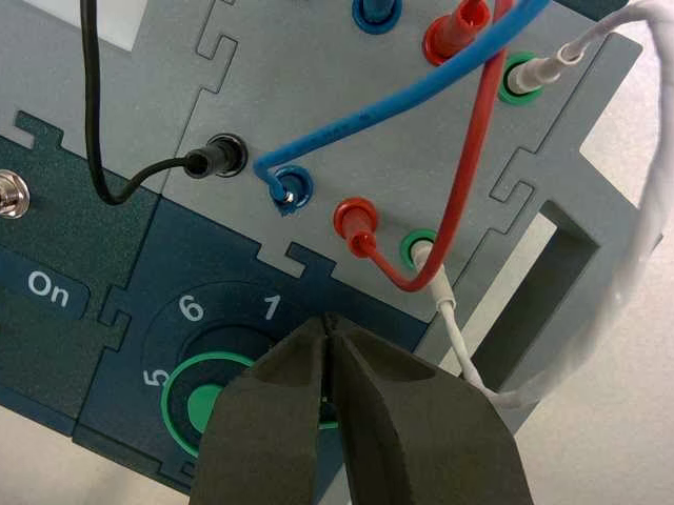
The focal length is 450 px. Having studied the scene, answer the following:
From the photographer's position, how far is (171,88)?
0.133 m

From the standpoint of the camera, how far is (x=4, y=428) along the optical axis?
0.887 ft

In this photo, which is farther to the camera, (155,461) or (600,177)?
(155,461)

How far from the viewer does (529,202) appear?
0.462ft

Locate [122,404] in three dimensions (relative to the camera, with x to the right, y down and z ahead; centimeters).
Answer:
(-8.1, 5.8, 16.2)

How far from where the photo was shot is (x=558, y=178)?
13.9 centimetres

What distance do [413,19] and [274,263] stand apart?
0.083 meters

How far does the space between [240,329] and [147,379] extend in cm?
4.2

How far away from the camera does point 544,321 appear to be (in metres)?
0.151

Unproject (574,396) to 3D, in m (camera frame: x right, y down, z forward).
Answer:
(0.127, 0.078, 0.251)

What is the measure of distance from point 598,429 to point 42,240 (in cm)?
28.7

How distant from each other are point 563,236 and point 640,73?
10.0 cm

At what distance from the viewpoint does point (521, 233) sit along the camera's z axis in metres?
0.143

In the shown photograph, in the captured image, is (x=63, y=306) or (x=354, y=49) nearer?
(x=354, y=49)

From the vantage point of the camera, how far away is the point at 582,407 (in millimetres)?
253

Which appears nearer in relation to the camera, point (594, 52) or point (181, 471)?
point (594, 52)

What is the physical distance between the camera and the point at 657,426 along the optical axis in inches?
10.02
